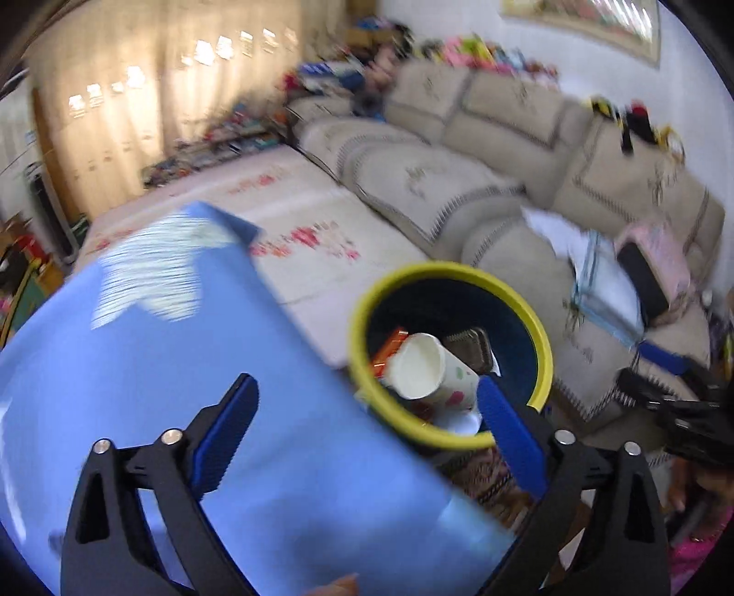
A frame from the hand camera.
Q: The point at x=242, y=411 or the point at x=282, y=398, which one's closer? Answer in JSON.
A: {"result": "point at x=242, y=411"}
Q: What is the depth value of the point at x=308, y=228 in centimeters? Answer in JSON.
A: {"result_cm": 118.5}
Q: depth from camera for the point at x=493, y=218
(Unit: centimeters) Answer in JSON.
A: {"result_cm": 85.7}
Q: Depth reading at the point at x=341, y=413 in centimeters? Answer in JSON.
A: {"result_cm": 18.1}
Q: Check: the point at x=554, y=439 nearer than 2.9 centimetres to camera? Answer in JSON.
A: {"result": false}
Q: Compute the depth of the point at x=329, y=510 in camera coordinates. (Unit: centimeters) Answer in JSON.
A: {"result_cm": 13.6}
